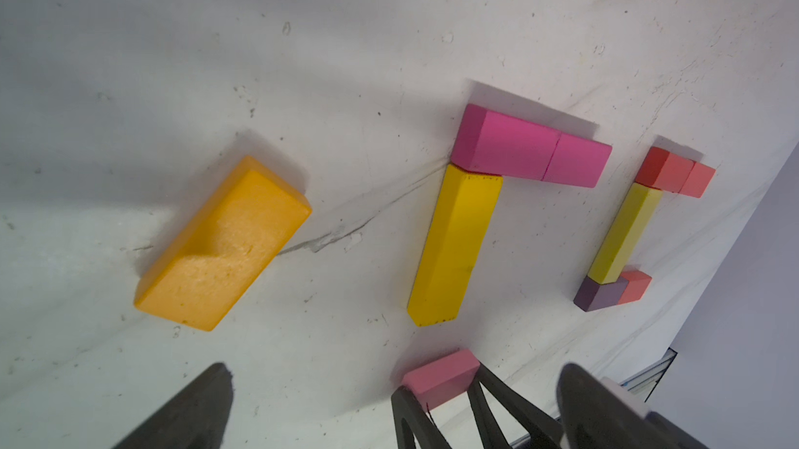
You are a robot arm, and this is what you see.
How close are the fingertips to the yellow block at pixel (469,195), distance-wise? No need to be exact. Roughly 9 cm.
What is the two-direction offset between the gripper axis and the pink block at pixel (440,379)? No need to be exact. To center the pink block at pixel (440,379) on the tool axis, the gripper moves 3 cm right and 12 cm down.
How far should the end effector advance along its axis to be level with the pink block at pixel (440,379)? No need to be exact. About 8 cm along the axis.
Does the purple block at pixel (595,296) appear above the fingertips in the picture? Yes.
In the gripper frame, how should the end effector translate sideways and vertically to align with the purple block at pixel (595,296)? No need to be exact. The in-plane displacement from the gripper axis to the purple block at pixel (595,296) amounts to 18 cm right and 12 cm down.
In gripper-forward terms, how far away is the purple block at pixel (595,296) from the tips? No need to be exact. The purple block at pixel (595,296) is 17 cm ahead.
